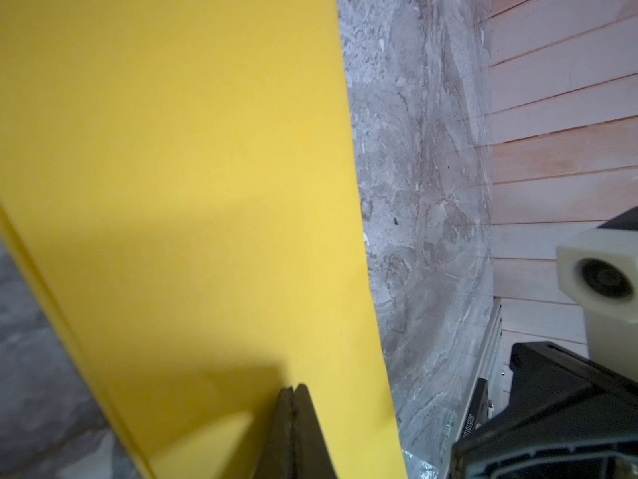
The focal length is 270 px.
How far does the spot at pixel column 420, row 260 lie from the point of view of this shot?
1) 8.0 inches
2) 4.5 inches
1
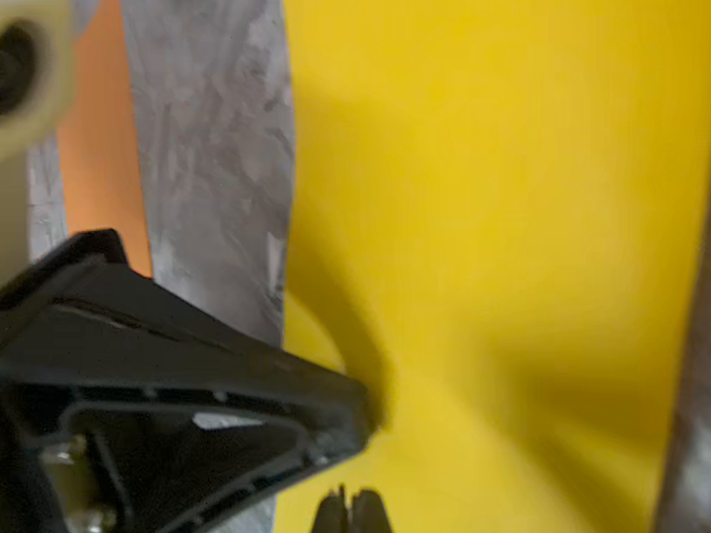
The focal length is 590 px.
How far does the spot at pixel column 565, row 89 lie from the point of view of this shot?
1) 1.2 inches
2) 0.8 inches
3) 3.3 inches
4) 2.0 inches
3
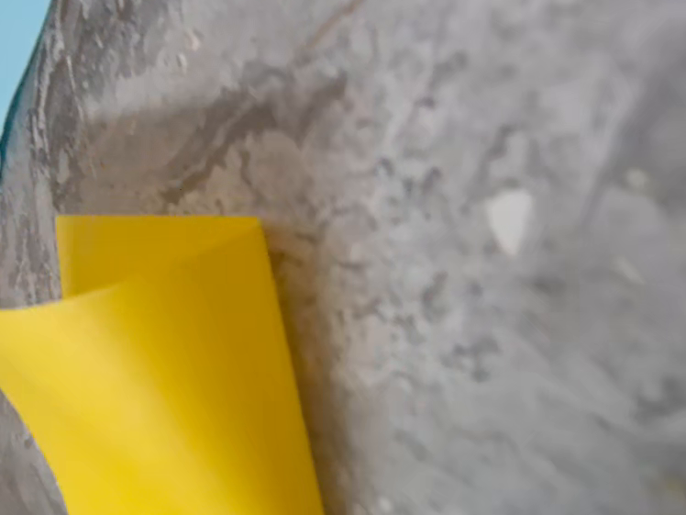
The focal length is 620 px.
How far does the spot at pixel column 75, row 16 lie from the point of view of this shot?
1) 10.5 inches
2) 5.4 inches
2
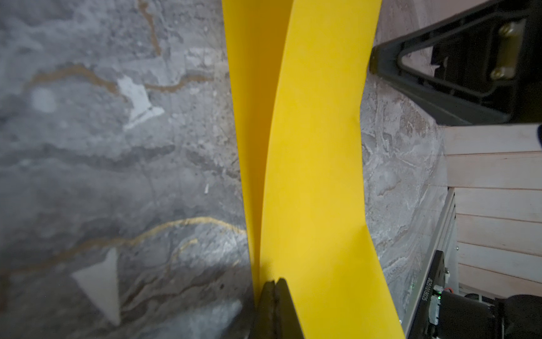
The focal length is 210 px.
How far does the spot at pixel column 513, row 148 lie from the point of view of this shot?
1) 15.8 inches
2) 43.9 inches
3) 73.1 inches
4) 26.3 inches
1
